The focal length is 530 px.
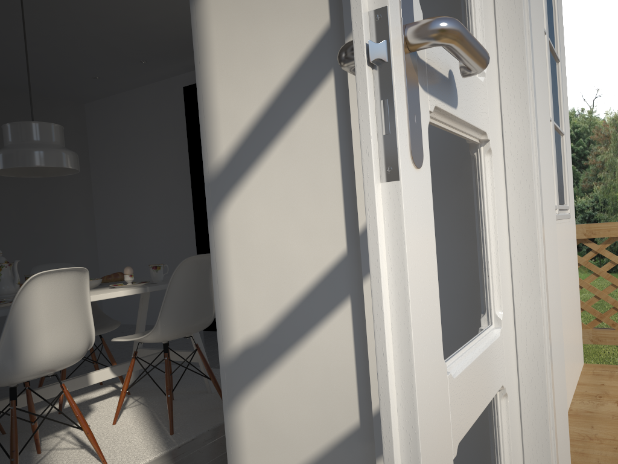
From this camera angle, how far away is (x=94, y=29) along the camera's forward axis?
415cm

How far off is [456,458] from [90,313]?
1.50 metres

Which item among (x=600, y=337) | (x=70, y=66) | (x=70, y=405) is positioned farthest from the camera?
(x=70, y=66)

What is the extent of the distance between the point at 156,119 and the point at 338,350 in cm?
487

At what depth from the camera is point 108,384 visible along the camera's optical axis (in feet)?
11.1

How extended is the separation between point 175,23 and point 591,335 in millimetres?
4002

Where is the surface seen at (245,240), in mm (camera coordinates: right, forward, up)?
(-178, 1512, 34)

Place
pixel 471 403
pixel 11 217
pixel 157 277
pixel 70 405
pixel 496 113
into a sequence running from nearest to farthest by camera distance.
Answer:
pixel 471 403 < pixel 496 113 < pixel 70 405 < pixel 157 277 < pixel 11 217

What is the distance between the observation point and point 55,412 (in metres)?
2.87

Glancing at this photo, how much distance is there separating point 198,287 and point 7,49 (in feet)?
10.8

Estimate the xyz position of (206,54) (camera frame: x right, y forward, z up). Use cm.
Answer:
(-29, 154, 57)

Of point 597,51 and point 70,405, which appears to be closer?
point 70,405

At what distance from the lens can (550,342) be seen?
1061 millimetres

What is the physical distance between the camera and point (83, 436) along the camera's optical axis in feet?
8.10

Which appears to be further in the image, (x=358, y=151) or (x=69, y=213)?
(x=69, y=213)

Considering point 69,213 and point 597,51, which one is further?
point 597,51

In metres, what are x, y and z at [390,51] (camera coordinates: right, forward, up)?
(0.09, 0.57, 0.21)

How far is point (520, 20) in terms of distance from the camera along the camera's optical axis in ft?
3.29

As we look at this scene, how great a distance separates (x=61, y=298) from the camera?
1.91 meters

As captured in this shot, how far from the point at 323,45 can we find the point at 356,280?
0.60 metres

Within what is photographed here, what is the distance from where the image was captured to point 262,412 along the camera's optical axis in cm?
152

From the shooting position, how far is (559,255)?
2937 millimetres

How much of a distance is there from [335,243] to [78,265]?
5.40 metres
